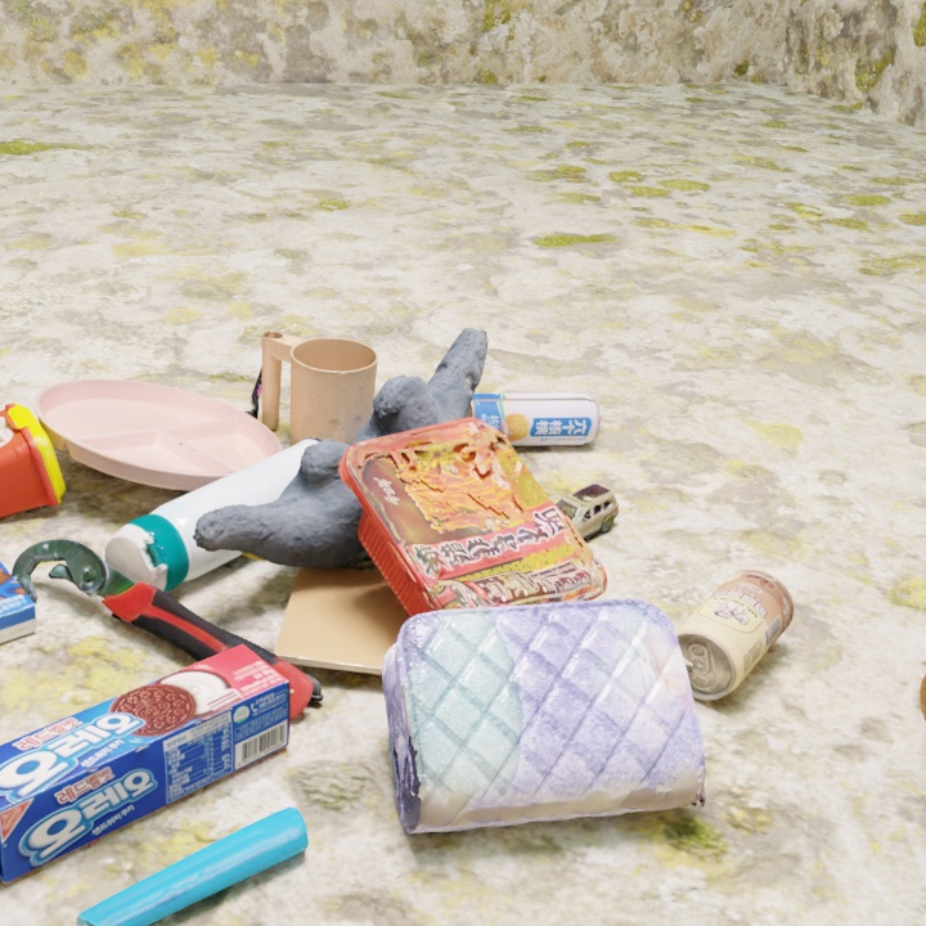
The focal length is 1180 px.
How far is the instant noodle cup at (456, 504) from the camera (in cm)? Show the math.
Opposite edges: (340, 464), (605, 586)
Real span across the view ≈ 22.3 cm
Apparent span = √((605 − 340)² + (586 − 464)²) = 292 px
Depth = focal length × real span / apparent span = 1180 × 22.3 / 292 = 90.1 cm
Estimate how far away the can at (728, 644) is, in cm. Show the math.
Opposite edges: (786, 589), (690, 686)
Real span across the view ≈ 10.2 cm
Apparent span = √((786 − 690)² + (686 − 589)²) = 136 px
Depth = focal length × real span / apparent span = 1180 × 10.2 / 136 = 88.5 cm
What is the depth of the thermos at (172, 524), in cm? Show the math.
Opposite edges: (105, 548), (317, 442)
Real span across the view ≈ 19.7 cm
Apparent span = √((317 − 105)² + (548 − 442)²) = 237 px
Depth = focal length × real span / apparent span = 1180 × 19.7 / 237 = 98.1 cm
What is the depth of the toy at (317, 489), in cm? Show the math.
Opposite edges: (198, 545), (486, 335)
Real span across the view ≈ 29.7 cm
Apparent span = √((486 − 198)² + (545 − 335)²) = 356 px
Depth = focal length × real span / apparent span = 1180 × 29.7 / 356 = 98.4 cm
